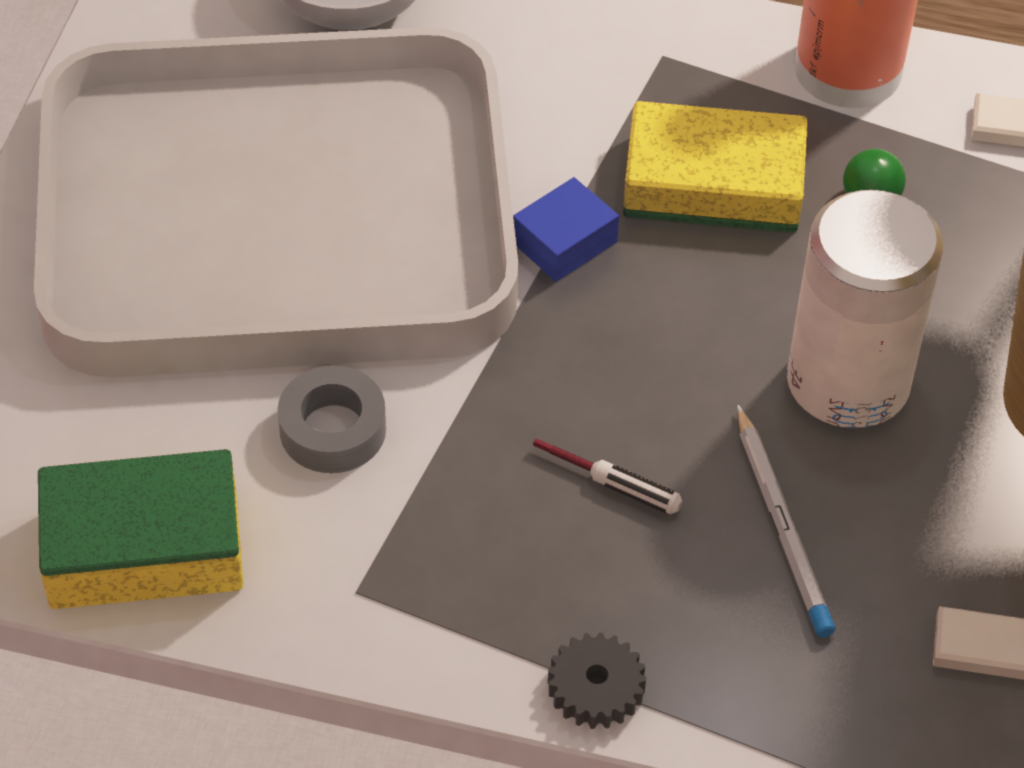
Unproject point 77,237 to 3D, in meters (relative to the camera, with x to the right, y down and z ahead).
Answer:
(-0.242, -0.081, 1.371)

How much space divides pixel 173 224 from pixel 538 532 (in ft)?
0.941

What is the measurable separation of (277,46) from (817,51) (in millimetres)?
312

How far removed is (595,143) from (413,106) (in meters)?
0.108

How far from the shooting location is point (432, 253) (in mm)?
1367

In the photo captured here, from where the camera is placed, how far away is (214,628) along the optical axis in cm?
122.3

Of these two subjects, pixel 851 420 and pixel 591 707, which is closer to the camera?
pixel 591 707

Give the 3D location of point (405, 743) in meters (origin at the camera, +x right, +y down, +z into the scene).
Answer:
(-0.090, 0.305, 2.091)

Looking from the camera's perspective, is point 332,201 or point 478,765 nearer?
point 332,201

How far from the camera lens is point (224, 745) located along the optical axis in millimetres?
2087

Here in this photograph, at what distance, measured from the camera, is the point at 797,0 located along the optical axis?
181.9 cm

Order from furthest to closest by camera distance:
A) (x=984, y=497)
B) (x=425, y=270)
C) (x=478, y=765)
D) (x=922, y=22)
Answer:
(x=478, y=765)
(x=922, y=22)
(x=425, y=270)
(x=984, y=497)

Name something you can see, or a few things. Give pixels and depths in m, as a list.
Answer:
- sponge (715, 166): 1.372 m
- block (565, 229): 1.352 m

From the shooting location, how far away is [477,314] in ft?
4.287

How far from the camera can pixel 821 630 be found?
1.216 metres

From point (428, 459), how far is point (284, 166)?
0.718 ft

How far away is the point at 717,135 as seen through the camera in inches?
54.59

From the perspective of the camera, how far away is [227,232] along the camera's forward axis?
4.509 feet
